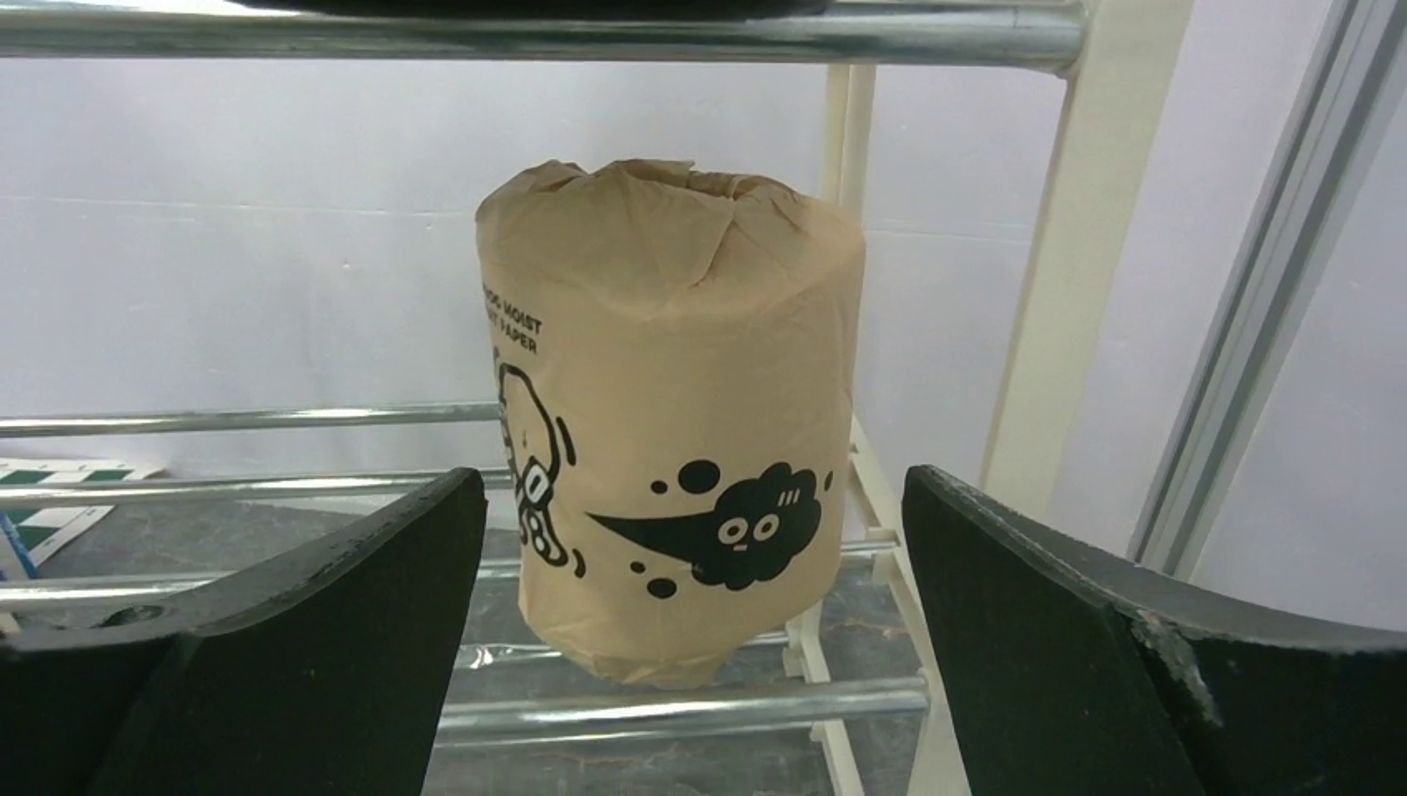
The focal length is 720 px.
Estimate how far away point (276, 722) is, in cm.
7.6
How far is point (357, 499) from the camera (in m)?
0.587
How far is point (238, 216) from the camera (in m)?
0.511
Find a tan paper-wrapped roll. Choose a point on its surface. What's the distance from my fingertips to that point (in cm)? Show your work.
Where the fingertips would meet: at (694, 483), depth: about 14.9 cm
Tan paper-wrapped roll: at (671, 274), depth: about 15.2 cm
Forward = object depth - fingertip depth = 15.2 - 14.9 = 0.3 cm
Right of the fingertips: about -0.5 cm
Down from the fingertips: about -4.4 cm
Distance = sqrt(forward^2 + right^2 + down^2) = sqrt(0.3^2 + (-0.5)^2 + (-4.4)^2) = 4.4 cm
